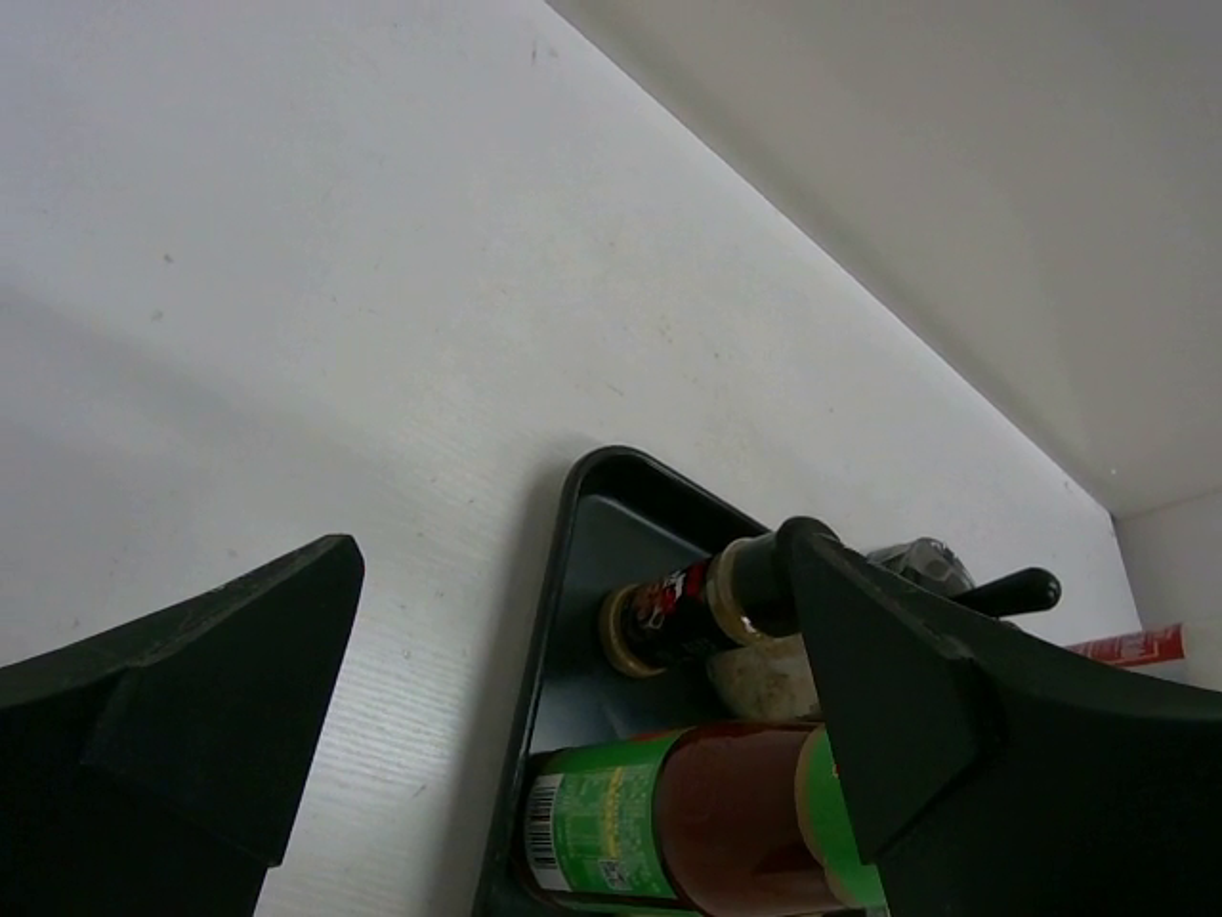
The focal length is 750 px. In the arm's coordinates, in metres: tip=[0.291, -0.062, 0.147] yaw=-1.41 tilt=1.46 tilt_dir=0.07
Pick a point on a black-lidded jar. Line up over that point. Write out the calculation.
Black-lidded jar: pixel (722, 602)
Where the gripper would land: (319, 690)
Gap right in the image ≈ 0.113 m
Gap up in the image ≈ 0.033 m
Image right, in the arm's axes = (cos(yaw), sin(yaw)) = (cos(-1.41), sin(-1.41)) = (0.160, -0.987)
Image up, in the arm's axes = (-sin(yaw), cos(yaw)) = (0.987, 0.160)
Move = gap right × image right + gap up × image up = 0.113 × (0.160, -0.987) + 0.033 × (0.987, 0.160) = (0.051, -0.106) m
Goal = tip + move = (0.291, -0.062) + (0.051, -0.106) = (0.342, -0.168) m
Length of the move = √(0.051² + (-0.106)²) = 0.118 m
Lined up already (within 0.02 m)? 0.118 ≥ 0.02, so no
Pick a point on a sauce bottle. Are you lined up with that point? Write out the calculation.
Sauce bottle: pixel (715, 820)
Where the gripper would land: (319, 690)
Gap right in the image ≈ 0.075 m
Gap up in the image ≈ -0.042 m
Image right, in the arm's axes = (cos(yaw), sin(yaw)) = (cos(-1.41), sin(-1.41)) = (0.160, -0.987)
Image up, in the arm's axes = (-sin(yaw), cos(yaw)) = (0.987, 0.160)
Move = gap right × image right + gap up × image up = 0.075 × (0.160, -0.987) + (-0.042) × (0.987, 0.160) = (-0.029, -0.081) m
Goal = tip + move = (0.291, -0.062) + (-0.029, -0.081) = (0.262, -0.143) m
Length of the move = √((-0.029)² + (-0.081)²) = 0.086 m
Lined up (within 0.02 m)? 0.086 ≥ 0.02, so no
